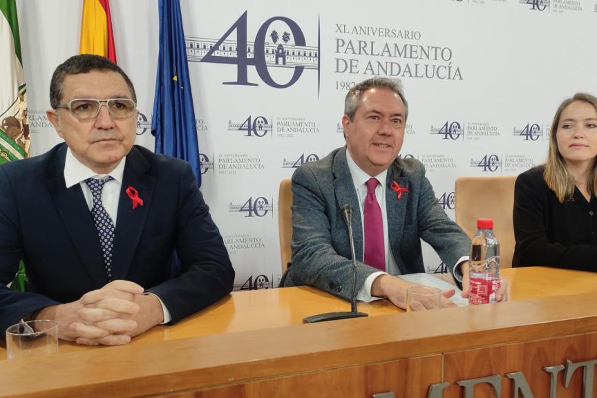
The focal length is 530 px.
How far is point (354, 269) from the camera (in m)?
1.26
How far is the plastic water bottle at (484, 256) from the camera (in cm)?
157.6
